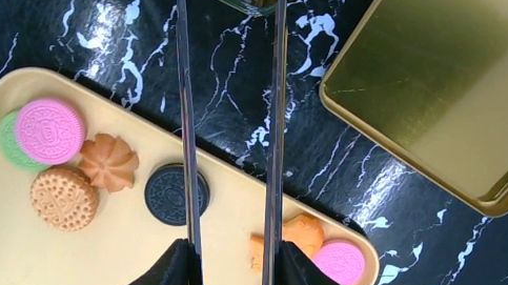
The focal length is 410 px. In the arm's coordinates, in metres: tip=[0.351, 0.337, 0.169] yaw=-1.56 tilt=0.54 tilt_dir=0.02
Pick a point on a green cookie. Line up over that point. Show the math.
Green cookie: pixel (7, 143)
Where the gripper would land: (238, 152)
Gap right in the image ≈ -0.160 m
Gap up in the image ≈ 0.011 m
Image right, in the arm's axes = (cos(yaw), sin(yaw)) = (cos(-1.56), sin(-1.56)) = (0.011, -1.000)
Image up, in the arm's axes = (-sin(yaw), cos(yaw)) = (1.000, 0.011)
Move = gap right × image right + gap up × image up = -0.160 × (0.011, -1.000) + 0.011 × (1.000, 0.011) = (0.009, 0.160) m
Target = tip + move = (0.351, 0.337) + (0.009, 0.160) = (0.360, 0.497) m
Length of the move = √(0.009² + 0.160²) = 0.160 m
Lined up before moving (within 0.02 m)? 0.160 ≥ 0.02, so no
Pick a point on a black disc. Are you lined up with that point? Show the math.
Black disc: pixel (164, 190)
Where the gripper would land: (238, 152)
Gap right in the image ≈ -0.053 m
Gap up in the image ≈ -0.024 m
Image right, in the arm's axes = (cos(yaw), sin(yaw)) = (cos(-1.56), sin(-1.56)) = (0.011, -1.000)
Image up, in the arm's axes = (-sin(yaw), cos(yaw)) = (1.000, 0.011)
Move = gap right × image right + gap up × image up = -0.053 × (0.011, -1.000) + (-0.024) × (1.000, 0.011) = (-0.025, 0.053) m
Target = tip + move = (0.351, 0.337) + (-0.025, 0.053) = (0.326, 0.390) m
Length of the move = √((-0.025)² + 0.053²) = 0.059 m
Lined up (within 0.02 m)? 0.059 ≥ 0.02, so no
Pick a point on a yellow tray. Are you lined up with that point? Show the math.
Yellow tray: pixel (451, 73)
Where the gripper would land: (238, 152)
Gap right in the image ≈ 0.146 m
Gap up in the image ≈ 0.054 m
Image right, in the arm's axes = (cos(yaw), sin(yaw)) = (cos(-1.56), sin(-1.56)) = (0.011, -1.000)
Image up, in the arm's axes = (-sin(yaw), cos(yaw)) = (1.000, 0.011)
Move = gap right × image right + gap up × image up = 0.146 × (0.011, -1.000) + 0.054 × (1.000, 0.011) = (0.056, -0.145) m
Target = tip + move = (0.351, 0.337) + (0.056, -0.145) = (0.407, 0.192) m
Length of the move = √(0.056² + (-0.145)²) = 0.155 m
Lined up (within 0.02 m)? 0.155 ≥ 0.02, so no
